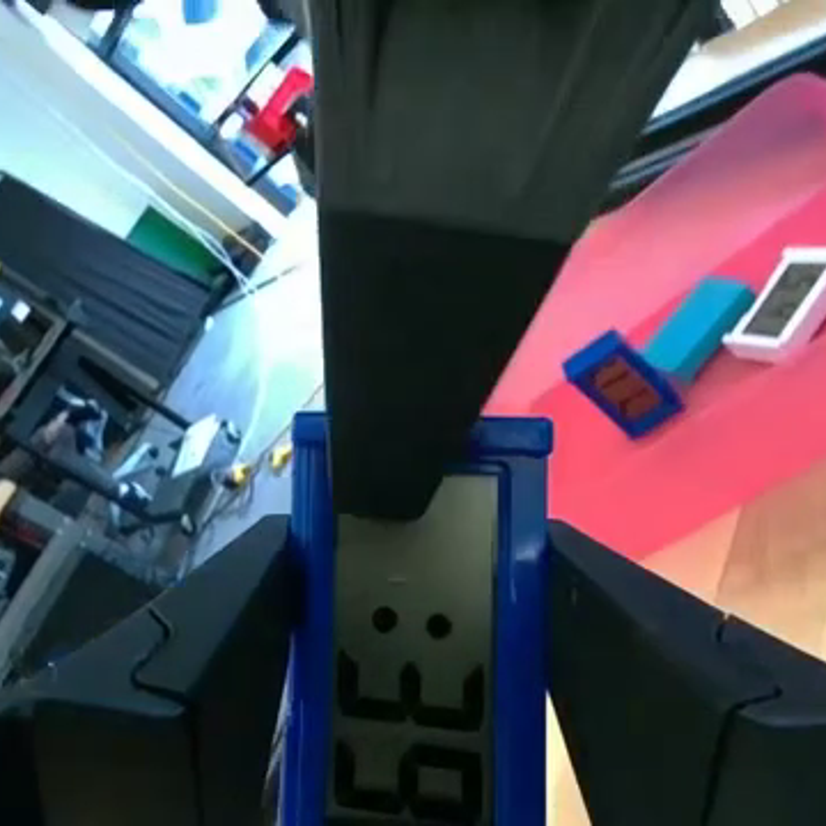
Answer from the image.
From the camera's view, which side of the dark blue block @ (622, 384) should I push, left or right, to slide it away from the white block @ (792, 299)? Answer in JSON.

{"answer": "right"}

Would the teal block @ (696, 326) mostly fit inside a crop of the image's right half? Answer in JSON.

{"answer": "yes"}

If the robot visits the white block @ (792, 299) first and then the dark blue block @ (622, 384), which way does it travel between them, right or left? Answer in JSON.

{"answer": "left"}

